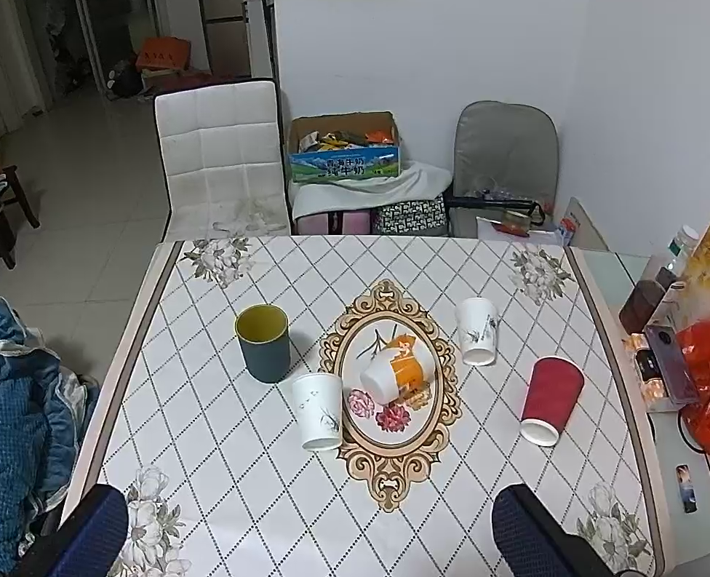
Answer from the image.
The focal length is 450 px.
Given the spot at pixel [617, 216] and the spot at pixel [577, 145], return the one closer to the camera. the spot at pixel [617, 216]
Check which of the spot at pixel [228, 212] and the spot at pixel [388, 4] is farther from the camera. the spot at pixel [228, 212]
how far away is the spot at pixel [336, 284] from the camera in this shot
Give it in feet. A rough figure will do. 3 feet
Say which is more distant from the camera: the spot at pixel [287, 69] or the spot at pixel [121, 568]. the spot at pixel [287, 69]
